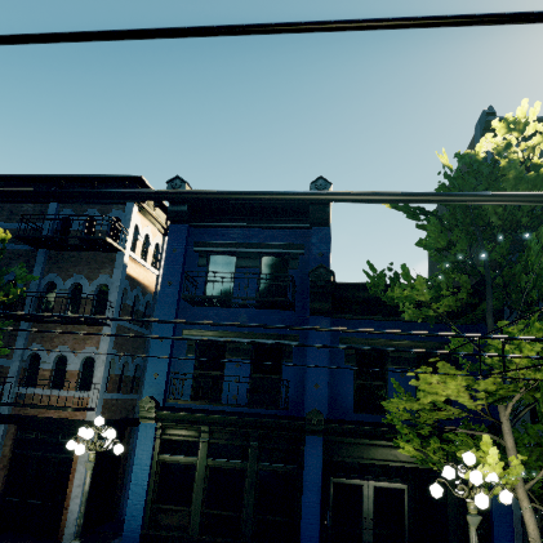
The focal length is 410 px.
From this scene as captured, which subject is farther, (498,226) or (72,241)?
(72,241)

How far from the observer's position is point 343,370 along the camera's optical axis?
40.6ft

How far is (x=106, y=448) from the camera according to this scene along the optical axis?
10.4 m

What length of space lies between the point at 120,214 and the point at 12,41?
14726 millimetres

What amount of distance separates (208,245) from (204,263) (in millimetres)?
626

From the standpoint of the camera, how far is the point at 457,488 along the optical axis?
7621 mm

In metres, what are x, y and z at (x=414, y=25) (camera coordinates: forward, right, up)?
(1.18, 0.41, 0.70)

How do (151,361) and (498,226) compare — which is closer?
(498,226)

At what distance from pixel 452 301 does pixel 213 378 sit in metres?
7.75

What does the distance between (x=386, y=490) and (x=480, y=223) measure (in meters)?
8.16

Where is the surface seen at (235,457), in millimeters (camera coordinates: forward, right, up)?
(12027, -1055, -5496)

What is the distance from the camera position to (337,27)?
1.21 metres

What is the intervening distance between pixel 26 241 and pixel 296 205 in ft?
30.6

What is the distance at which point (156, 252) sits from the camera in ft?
58.2

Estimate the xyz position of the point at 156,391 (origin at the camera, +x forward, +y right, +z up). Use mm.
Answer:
(12751, -3529, -3727)

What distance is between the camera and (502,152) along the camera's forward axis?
9333 millimetres

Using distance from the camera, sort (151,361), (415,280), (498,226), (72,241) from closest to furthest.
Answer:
1. (415,280)
2. (498,226)
3. (151,361)
4. (72,241)

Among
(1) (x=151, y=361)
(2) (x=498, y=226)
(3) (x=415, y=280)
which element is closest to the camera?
(3) (x=415, y=280)

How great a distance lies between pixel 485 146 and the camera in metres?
9.79

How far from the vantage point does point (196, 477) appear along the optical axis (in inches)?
468

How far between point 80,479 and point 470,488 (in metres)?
11.0

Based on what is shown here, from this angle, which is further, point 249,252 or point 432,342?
point 249,252

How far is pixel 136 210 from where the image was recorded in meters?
15.4
